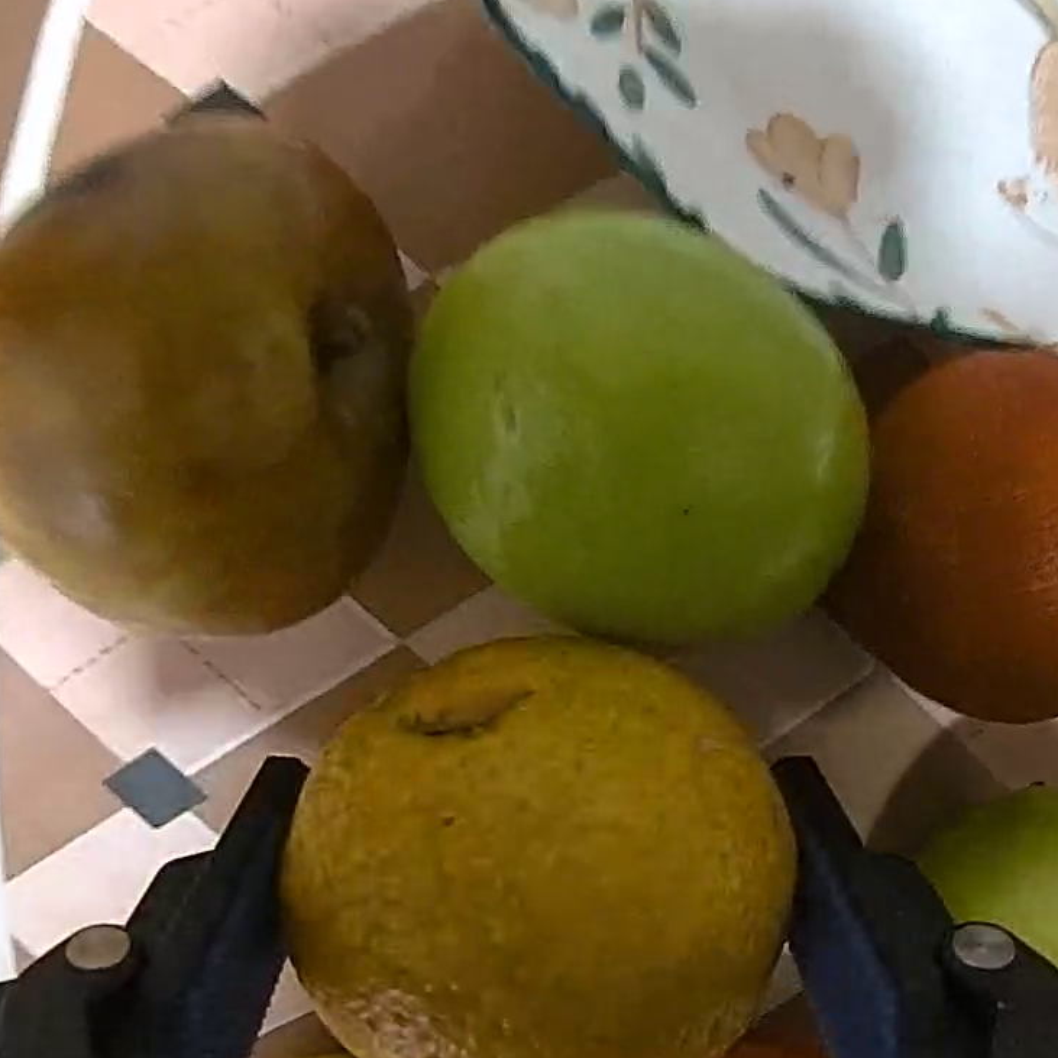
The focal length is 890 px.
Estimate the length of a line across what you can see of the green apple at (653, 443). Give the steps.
Actual span ≈ 5.9 cm
Endpoints: (436, 298), (837, 565)
Span in pixels = √((837 − 436)² + (565 − 298)²) = 482 px
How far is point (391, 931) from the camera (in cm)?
8.2
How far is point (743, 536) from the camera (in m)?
0.100
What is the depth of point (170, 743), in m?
0.149
